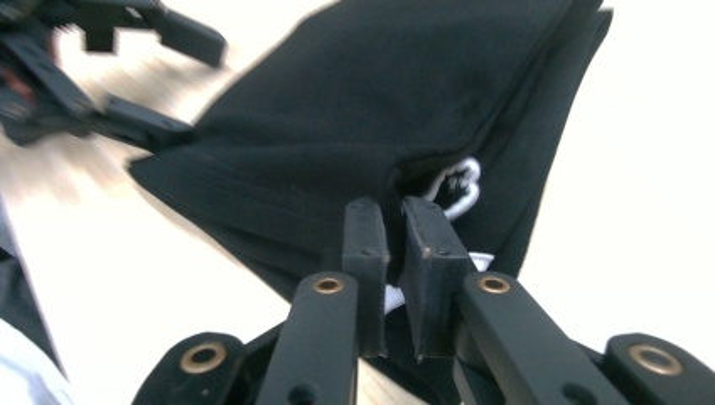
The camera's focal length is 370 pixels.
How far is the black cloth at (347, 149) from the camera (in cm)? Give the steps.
Real size ≈ 19.7 cm
Opposite edges: (169, 149), (555, 149)
Size in the image = 555 − 169 = 386 px
Distance = focal length × real size ÷ size in the image = 370 × 19.7 ÷ 386 = 18.9 cm
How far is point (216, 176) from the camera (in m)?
0.186
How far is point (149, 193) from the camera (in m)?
0.205
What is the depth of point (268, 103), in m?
0.210
